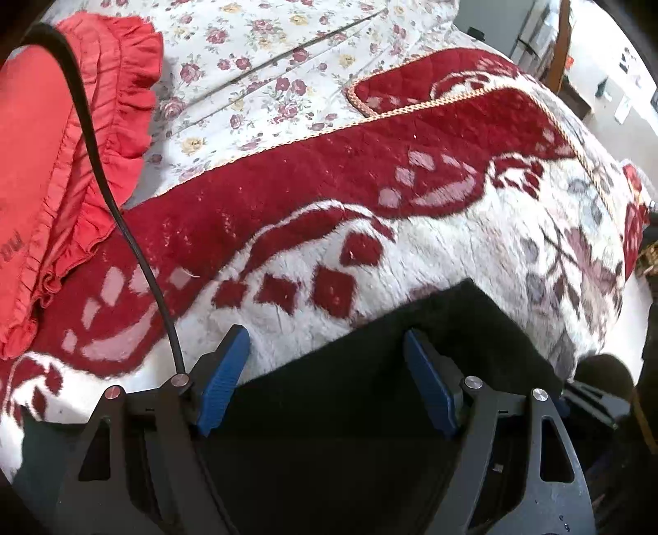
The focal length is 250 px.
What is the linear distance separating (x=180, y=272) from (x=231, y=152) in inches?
7.22

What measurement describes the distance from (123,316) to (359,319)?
0.140 meters

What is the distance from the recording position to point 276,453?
0.301ft

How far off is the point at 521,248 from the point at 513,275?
34 millimetres

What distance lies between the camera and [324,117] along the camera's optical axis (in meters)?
0.289

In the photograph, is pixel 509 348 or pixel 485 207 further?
pixel 485 207

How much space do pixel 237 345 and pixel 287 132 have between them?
0.268 meters

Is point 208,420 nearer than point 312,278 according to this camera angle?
Yes

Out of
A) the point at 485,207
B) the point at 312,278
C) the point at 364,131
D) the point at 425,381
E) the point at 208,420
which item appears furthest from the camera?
the point at 364,131

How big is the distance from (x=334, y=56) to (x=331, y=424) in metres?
0.424

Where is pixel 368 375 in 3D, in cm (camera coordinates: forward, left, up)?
(11.4, -2.0, -5.1)

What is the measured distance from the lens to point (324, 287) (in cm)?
13.7

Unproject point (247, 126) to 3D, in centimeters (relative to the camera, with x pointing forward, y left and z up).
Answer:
(27.3, 9.9, 18.2)

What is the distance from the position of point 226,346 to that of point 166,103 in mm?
282

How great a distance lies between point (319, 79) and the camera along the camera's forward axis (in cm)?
28.8

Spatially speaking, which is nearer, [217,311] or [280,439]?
[280,439]

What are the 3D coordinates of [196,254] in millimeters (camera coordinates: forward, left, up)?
(140, 79, 10)

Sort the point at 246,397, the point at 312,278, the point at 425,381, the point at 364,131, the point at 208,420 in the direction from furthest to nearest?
the point at 364,131, the point at 312,278, the point at 246,397, the point at 425,381, the point at 208,420

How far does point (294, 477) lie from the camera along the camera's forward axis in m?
0.084

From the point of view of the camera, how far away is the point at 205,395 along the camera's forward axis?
68 mm

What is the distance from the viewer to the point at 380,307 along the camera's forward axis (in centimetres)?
13.4

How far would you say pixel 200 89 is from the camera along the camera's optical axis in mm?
213

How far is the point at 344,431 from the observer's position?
99 millimetres
